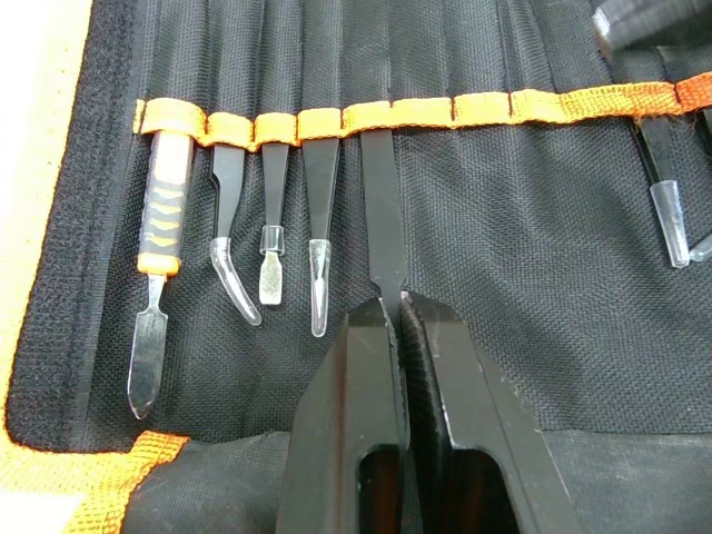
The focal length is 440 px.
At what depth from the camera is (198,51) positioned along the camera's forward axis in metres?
0.13

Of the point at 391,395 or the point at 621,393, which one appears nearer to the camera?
the point at 391,395

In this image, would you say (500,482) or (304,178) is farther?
(304,178)

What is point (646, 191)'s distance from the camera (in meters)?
0.12

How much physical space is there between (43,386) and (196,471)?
3.8cm

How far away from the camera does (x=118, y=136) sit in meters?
0.12

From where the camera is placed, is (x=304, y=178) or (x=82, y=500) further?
(x=304, y=178)

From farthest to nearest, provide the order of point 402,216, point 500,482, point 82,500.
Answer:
point 402,216, point 82,500, point 500,482

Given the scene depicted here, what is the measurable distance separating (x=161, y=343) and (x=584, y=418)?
0.10 m

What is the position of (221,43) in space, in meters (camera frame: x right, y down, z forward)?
(-0.039, -0.065, 0.127)

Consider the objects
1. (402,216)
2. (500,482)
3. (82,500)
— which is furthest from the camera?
(402,216)

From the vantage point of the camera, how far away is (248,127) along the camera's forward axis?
0.12 meters

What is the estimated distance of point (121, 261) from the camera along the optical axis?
4.28 inches

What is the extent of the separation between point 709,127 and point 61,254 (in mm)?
170

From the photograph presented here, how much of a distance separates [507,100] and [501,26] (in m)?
0.03

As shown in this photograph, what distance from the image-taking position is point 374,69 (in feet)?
0.41

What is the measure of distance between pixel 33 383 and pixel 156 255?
3.7 cm

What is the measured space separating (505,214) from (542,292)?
0.071ft

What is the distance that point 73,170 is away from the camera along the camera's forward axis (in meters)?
0.11

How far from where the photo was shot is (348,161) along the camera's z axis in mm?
118

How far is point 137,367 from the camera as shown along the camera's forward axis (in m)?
0.10

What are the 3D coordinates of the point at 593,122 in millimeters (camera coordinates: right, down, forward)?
(68, -41, 124)

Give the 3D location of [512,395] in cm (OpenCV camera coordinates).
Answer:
(2.3, 1.9, 6.4)
